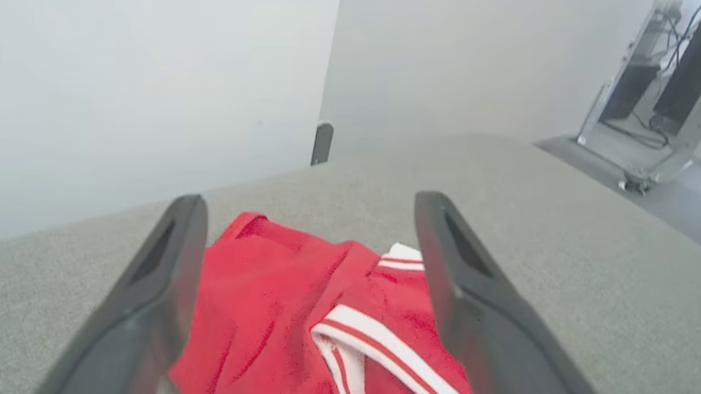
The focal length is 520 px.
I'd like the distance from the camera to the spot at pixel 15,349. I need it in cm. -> Approximately 28.6 centimeters.
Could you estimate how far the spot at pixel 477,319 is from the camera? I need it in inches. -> Looks like 3.1 inches.
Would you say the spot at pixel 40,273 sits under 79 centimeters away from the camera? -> yes
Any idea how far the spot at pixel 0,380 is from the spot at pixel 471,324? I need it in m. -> Just about 0.289 meters.
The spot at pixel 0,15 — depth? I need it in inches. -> That's 15.6 inches.
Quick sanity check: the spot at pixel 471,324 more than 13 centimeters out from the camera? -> no
